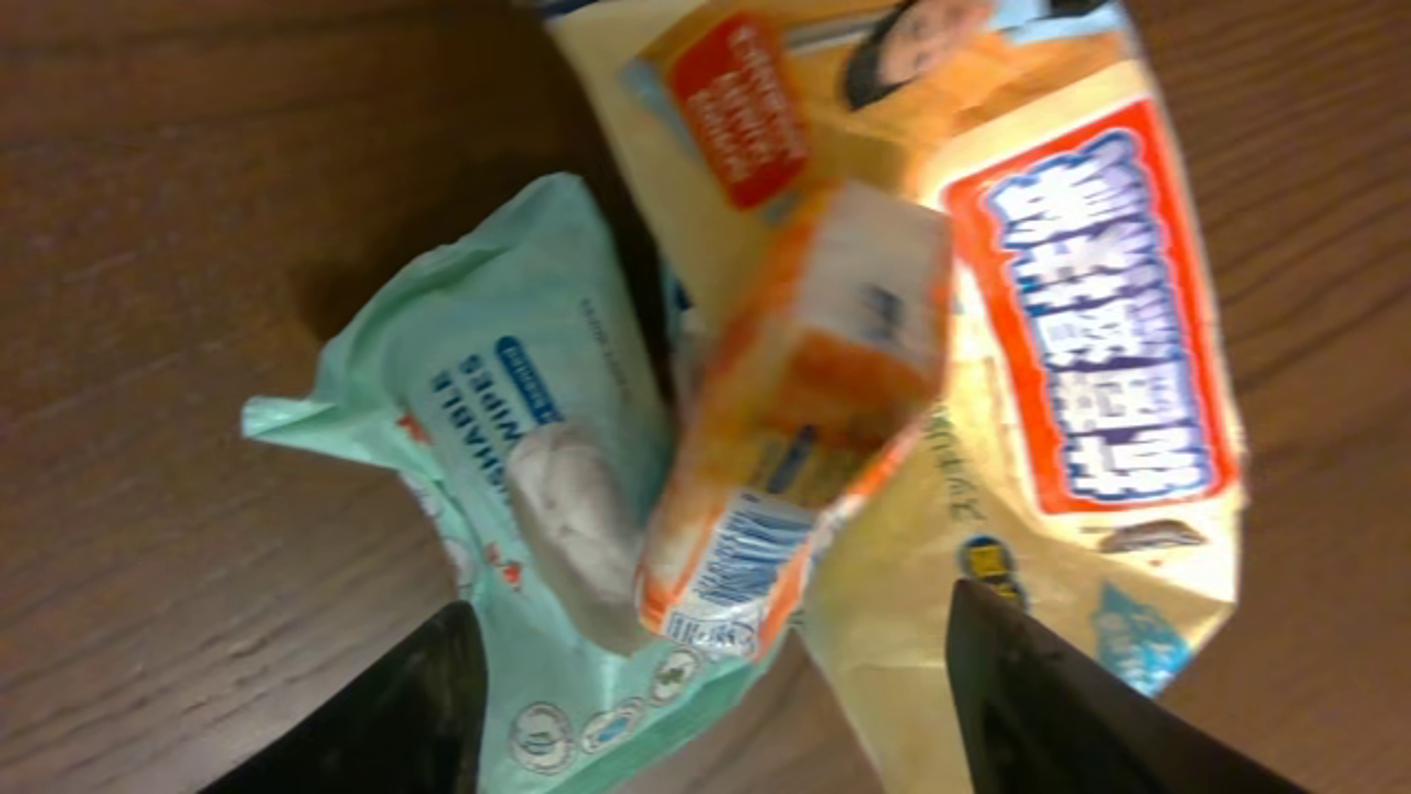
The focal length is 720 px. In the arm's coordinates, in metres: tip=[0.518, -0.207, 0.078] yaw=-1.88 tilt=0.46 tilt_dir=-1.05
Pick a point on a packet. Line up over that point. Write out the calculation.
Packet: pixel (488, 389)
Where the gripper would land: (659, 602)
Gap right in the image ≈ -0.025 m
Gap up in the image ≈ 0.032 m
Image right, in the arm's axes = (cos(yaw), sin(yaw)) = (cos(-1.88), sin(-1.88)) = (-0.304, -0.953)
Image up, in the arm's axes = (-sin(yaw), cos(yaw)) = (0.953, -0.304)
Move = gap right * image right + gap up * image up = -0.025 * (-0.304, -0.953) + 0.032 * (0.953, -0.304) = (0.038, 0.014) m
Target = tip + move = (0.518, -0.207) + (0.038, 0.014) = (0.556, -0.193) m
Length of the move = sqrt(0.038^2 + 0.014^2) = 0.040 m
Lined up already (within 0.02 m)? 0.040 >= 0.02, so no
